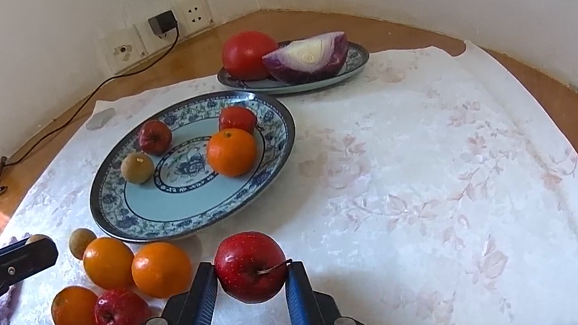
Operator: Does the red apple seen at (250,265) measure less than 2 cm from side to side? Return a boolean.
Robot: False
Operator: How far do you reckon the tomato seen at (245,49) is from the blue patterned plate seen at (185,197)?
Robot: About 18.0 cm.
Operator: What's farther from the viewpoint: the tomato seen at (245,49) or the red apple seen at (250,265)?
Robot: My answer is the tomato.
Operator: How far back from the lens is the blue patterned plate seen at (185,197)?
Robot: The blue patterned plate seen at (185,197) sits about 20.4 cm away.
